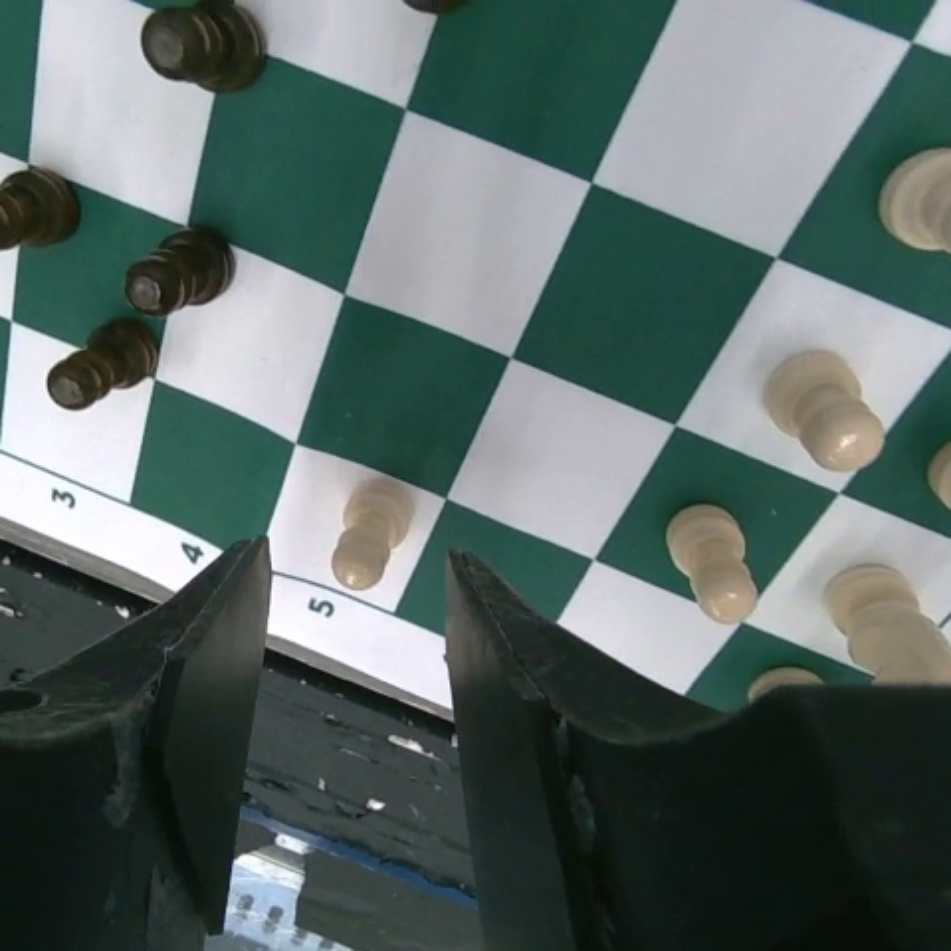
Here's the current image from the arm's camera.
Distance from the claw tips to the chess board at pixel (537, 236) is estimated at 7.3cm.
